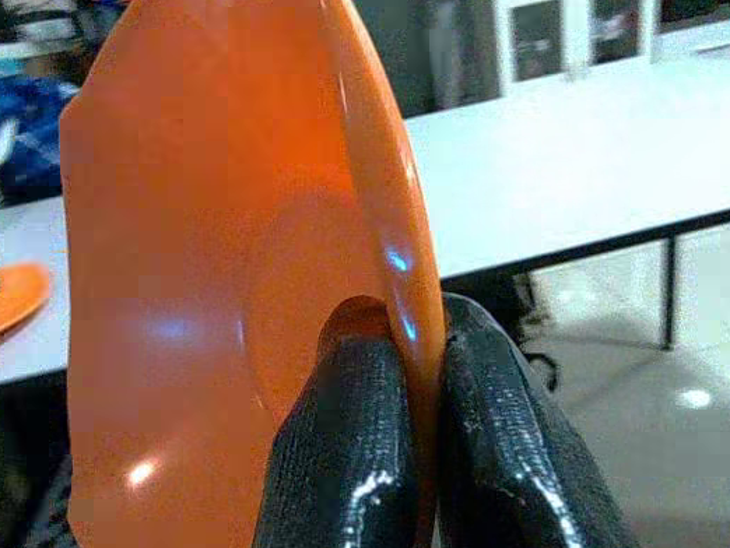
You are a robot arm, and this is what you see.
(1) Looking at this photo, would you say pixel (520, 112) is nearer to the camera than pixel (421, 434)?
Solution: No
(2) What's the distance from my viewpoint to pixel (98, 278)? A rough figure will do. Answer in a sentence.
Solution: I'd say 8 in.
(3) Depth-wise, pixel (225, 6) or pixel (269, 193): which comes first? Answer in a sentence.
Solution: It's pixel (225, 6).
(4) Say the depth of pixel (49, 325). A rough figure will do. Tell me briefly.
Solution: Somewhere near 21 in.
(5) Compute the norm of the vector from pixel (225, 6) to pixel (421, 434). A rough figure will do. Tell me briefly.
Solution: ~4 in
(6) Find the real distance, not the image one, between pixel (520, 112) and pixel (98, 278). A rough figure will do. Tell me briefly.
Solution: ~34 in
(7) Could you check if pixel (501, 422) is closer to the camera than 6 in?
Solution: Yes
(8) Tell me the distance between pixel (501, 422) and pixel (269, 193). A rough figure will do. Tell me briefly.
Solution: roughly 5 in
